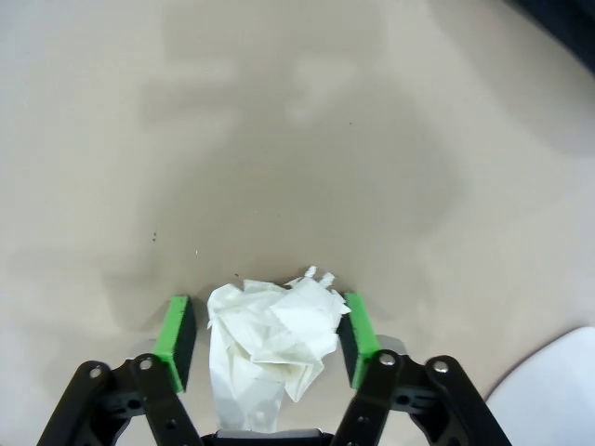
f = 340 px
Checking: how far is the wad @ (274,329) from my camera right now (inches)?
4.7
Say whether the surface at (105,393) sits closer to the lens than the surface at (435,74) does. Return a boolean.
true
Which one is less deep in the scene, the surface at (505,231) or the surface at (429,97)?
surface at (429,97)
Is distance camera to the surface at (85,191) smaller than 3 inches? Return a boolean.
false
